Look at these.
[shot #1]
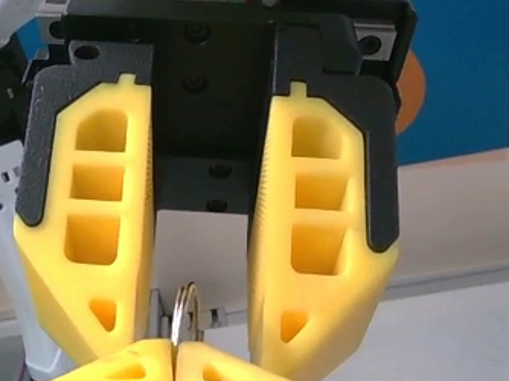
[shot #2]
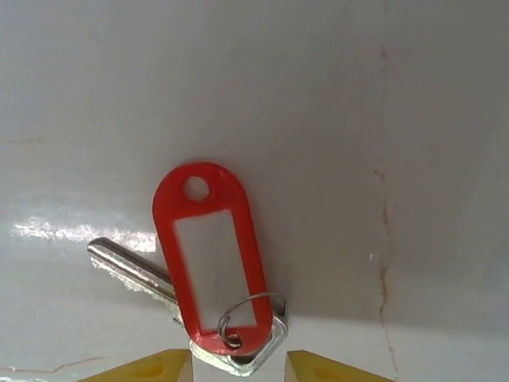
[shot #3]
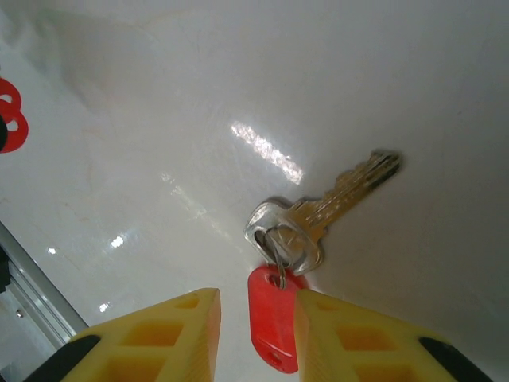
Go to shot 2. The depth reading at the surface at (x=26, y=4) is 8.6 centimeters.
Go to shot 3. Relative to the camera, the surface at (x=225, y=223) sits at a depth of 11.1 centimeters.
